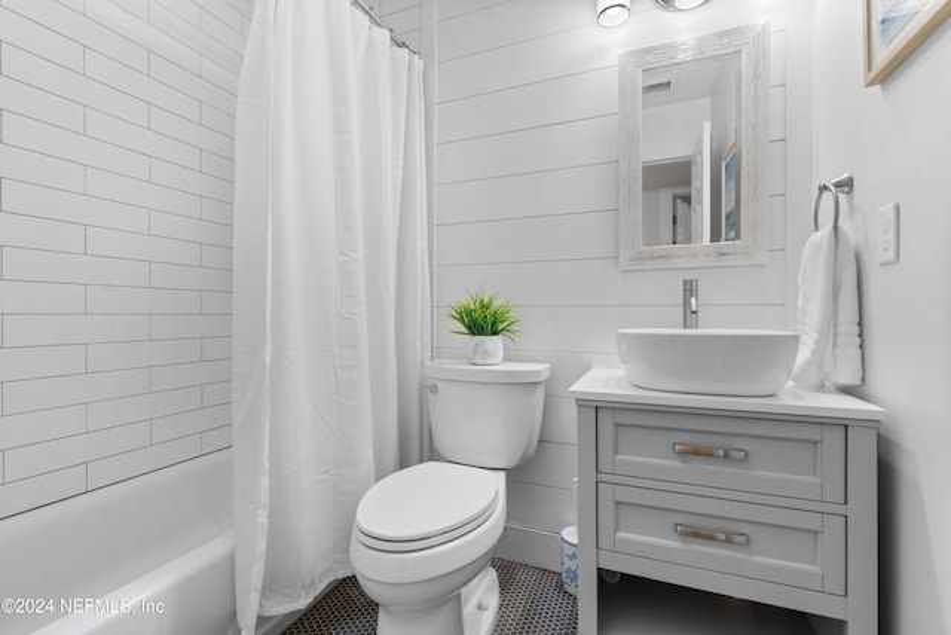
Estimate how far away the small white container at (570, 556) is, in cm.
152.9
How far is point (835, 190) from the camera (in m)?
1.097
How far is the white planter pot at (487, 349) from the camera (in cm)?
160.4
